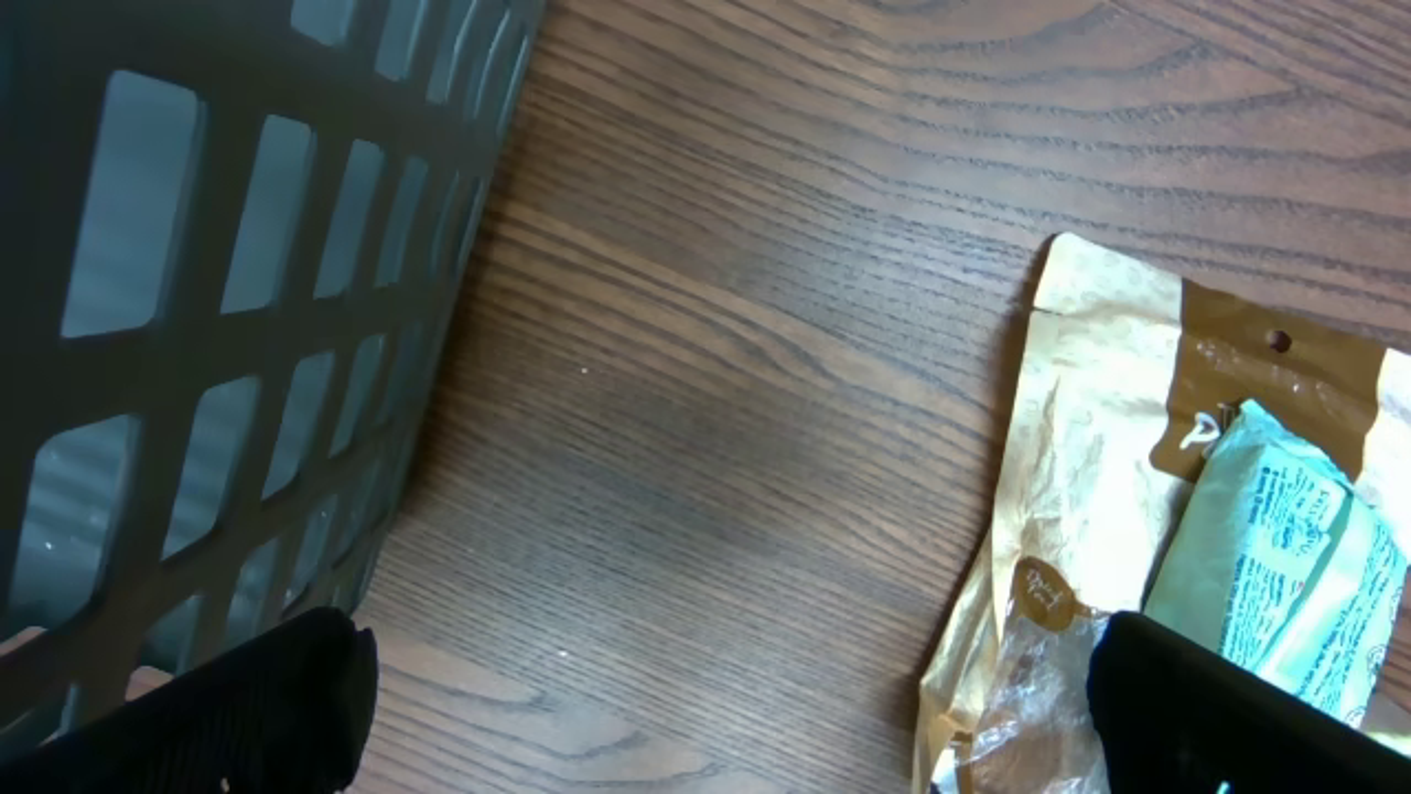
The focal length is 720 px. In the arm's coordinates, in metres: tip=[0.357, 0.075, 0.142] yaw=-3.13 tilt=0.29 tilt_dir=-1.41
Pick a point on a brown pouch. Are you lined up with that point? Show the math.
Brown pouch: at (1105, 550)
Where the gripper would land: (725, 427)
Error right in the image ≈ 0.113 m
Error up in the image ≈ -0.028 m
Image right, in the arm's axes = (cos(yaw), sin(yaw)) = (cos(-3.13), sin(-3.13)) = (-1.000, -0.012)
Image up, in the arm's axes = (-sin(yaw), cos(yaw)) = (0.012, -1.000)
Move = error right × image right + error up × image up = 0.113 × (-1.000, -0.012) + (-0.028) × (0.012, -1.000) = (-0.113, 0.027) m
Target = tip + move = (0.357, 0.075) + (-0.113, 0.027) = (0.244, 0.102) m
Distance to move = √((-0.113)² + 0.027²) = 0.116 m
Lined up (within 0.02 m)? 0.116 ≥ 0.02, so no
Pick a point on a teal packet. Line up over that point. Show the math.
Teal packet: at (1293, 550)
Where the gripper would land: (725, 427)
Error right in the image ≈ 0.156 m
Error up in the image ≈ -0.021 m
Image right, in the arm's axes = (cos(yaw), sin(yaw)) = (cos(-3.13), sin(-3.13)) = (-1.000, -0.012)
Image up, in the arm's axes = (-sin(yaw), cos(yaw)) = (0.012, -1.000)
Move = error right × image right + error up × image up = 0.156 × (-1.000, -0.012) + (-0.021) × (0.012, -1.000) = (-0.156, 0.019) m
Target = tip + move = (0.357, 0.075) + (-0.156, 0.019) = (0.201, 0.094) m
Distance to move = √((-0.156)² + 0.019²) = 0.157 m
Already lined up (within 0.02 m)? 0.157 ≥ 0.02, so no
